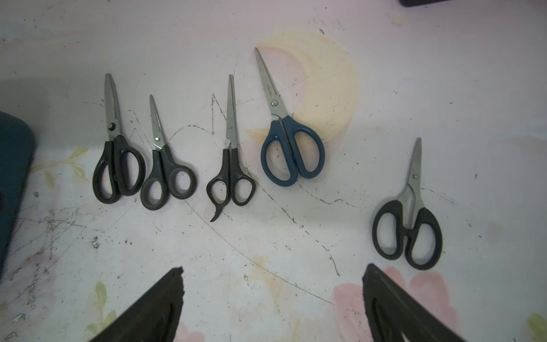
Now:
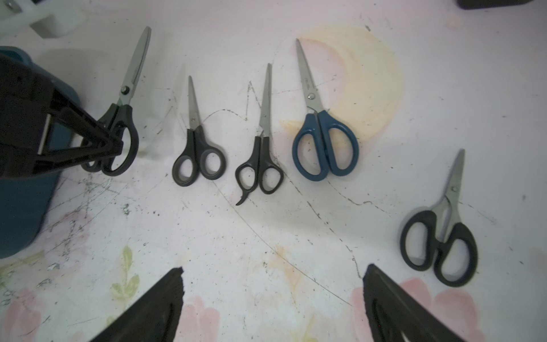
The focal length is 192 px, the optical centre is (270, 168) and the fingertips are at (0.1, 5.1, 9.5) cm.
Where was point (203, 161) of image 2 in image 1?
[173, 181]
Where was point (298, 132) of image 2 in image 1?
[265, 140]
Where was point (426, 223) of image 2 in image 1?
[394, 212]
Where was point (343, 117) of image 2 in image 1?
[307, 120]
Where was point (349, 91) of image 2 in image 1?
[310, 94]
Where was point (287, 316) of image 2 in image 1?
[273, 326]
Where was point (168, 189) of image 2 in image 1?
[139, 215]
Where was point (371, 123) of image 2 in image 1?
[334, 122]
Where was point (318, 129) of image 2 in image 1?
[284, 134]
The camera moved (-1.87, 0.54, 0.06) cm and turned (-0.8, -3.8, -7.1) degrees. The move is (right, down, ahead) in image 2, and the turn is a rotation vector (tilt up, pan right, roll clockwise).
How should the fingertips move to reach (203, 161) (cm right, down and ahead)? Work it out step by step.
In image 1: (173, 181)
Lens distortion: small
Without the rotation = (173, 181) rotated by (0.8, 3.8, 7.1) degrees = (188, 167)
Disparity in x = 188 - 203 = -15 px
Pixels from centre = 188 - 270 = -82 px
Depth = (focal length * move right - pixels from centre * move ahead) / disparity = (192 * (-1.87) - (-82) * 0.06) / (-15) = (-359.04 - (-4.92)) / (-15) = -354.12 / (-15) = 23.6 cm
Right of the camera = (x - centre x) * depth / focal length = (203 - 270) * 23.6 / 192 = -8.2 cm
Down from the camera = (y - centre y) * depth / focal length = (161 - 168) * 23.6 / 192 = -0.9 cm
From the fingertips = (right, down, depth) - fingertips = (-8.2, -0.9, 23.6) - (0.1, 5.1, 9.5) = (-8.3, -6.0, 14.1) cm
Between the fingers? no
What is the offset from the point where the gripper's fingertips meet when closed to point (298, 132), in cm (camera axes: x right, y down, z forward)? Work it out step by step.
In image 1: (265, 140)
Lens distortion: small
Without the rotation = (265, 140) rotated by (0.8, 3.8, 7.1) degrees = (281, 138)
Disparity in x = 281 - 298 = -17 px
Pixels from centre = 281 - 270 = 11 px
Depth = (focal length * move right - pixels from centre * move ahead) / disparity = (192 * (-1.87) - 11 * 0.06) / (-17) = (-359.04 - 0.66) / (-17) = -359.7 / (-17) = 21.2 cm
Right of the camera: about 3.1 cm
Down from the camera: about -3.7 cm
From the fingertips = (right, down, depth) - fingertips = (3.1, -3.7, 21.2) - (0.1, 5.1, 9.5) = (3.0, -8.8, 11.7) cm
Between the fingers? no
